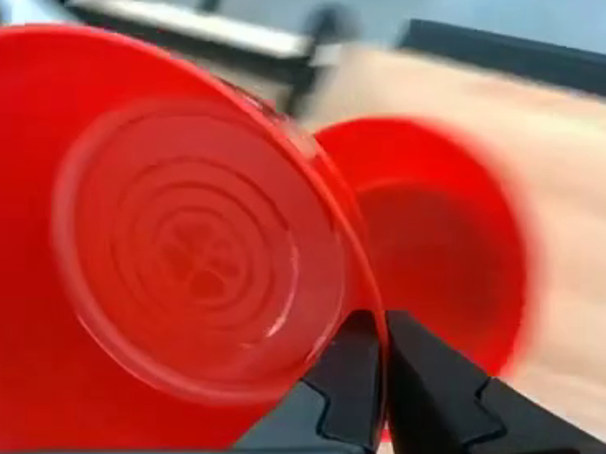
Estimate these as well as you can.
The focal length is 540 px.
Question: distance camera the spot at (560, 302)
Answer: Around 8.1 inches.

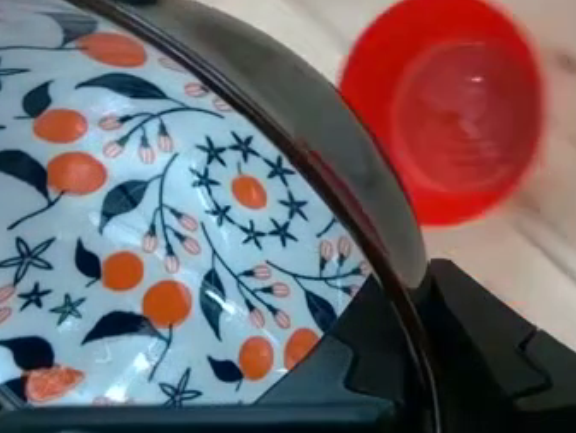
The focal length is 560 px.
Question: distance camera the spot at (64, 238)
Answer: Around 6.5 inches.

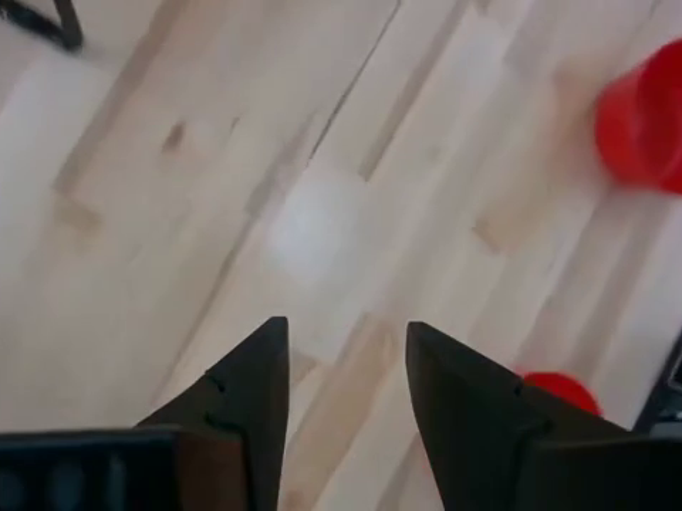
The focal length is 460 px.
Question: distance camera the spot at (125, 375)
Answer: Around 11.5 inches.

